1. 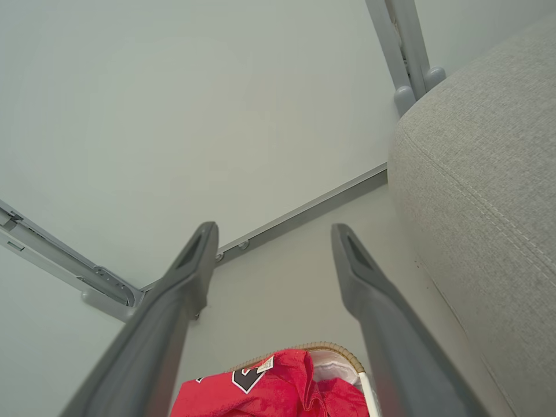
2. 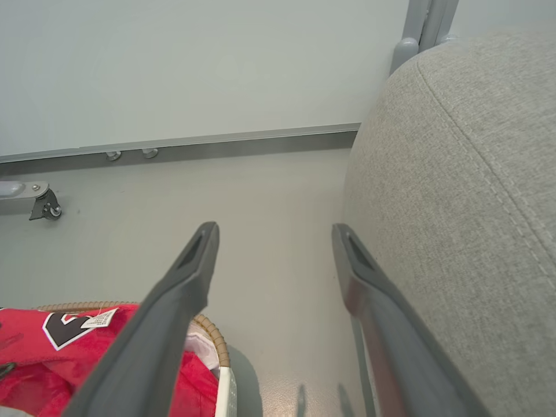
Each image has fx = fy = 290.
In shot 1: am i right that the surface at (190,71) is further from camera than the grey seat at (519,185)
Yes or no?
Yes.

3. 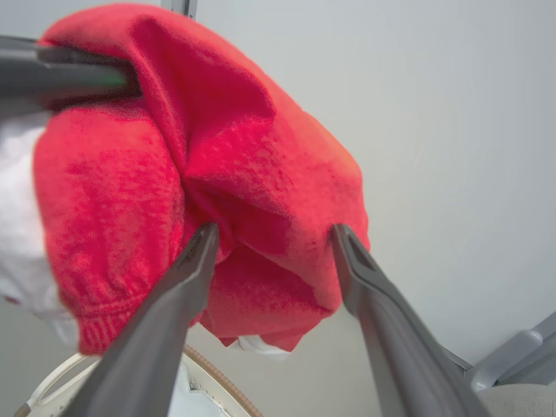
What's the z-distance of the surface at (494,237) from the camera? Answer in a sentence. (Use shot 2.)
The camera is separated from the surface at (494,237) by 14.0 cm.

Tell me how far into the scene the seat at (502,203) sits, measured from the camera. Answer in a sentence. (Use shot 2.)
The seat at (502,203) has a depth from the camera of 14.5 cm.

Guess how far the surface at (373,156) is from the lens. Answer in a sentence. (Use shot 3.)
The estimated depth of the surface at (373,156) from the camera is 61.2 cm.

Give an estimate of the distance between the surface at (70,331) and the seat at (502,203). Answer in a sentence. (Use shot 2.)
The surface at (70,331) and the seat at (502,203) sit about 37.3 cm from each other.

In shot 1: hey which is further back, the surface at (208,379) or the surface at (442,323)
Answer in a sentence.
Of the surface at (208,379) and the surface at (442,323), the camera is farther from the surface at (442,323).

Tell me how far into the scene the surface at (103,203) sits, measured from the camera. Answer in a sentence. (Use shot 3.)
The range from the camera to the surface at (103,203) is 8.2 cm.

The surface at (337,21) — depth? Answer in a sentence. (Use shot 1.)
The surface at (337,21) appears at a camera distance of 56.6 cm.

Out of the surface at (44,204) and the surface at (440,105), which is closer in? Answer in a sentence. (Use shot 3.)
In the comparison between the surface at (44,204) and the surface at (440,105), the closer to the camera is the surface at (44,204).

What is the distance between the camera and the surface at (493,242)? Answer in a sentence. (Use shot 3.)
Relative to the camera, the surface at (493,242) sits at a depth of 54.6 cm.

